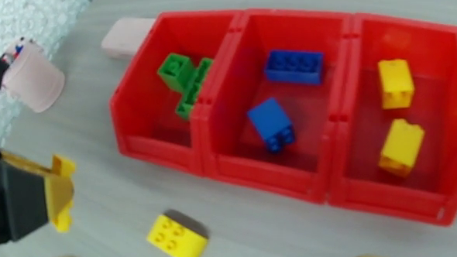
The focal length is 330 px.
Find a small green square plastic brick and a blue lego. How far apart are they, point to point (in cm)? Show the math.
Small green square plastic brick: at (175, 70), depth ≈ 38.9 cm
Blue lego: at (269, 119), depth ≈ 31.6 cm
Difference in the image plane ≈ 11.9 cm
Depth difference = 38.9 - 31.6 = 7.3 cm
Distance = √(difference in the image plane² + depth difference²) = √(11.9² + 7.3²) = 14.0 cm
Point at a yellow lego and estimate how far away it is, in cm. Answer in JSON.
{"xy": [169, 235], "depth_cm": 31.0}
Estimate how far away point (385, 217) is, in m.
0.26
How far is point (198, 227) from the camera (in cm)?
32.4
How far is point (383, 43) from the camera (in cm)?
29.5
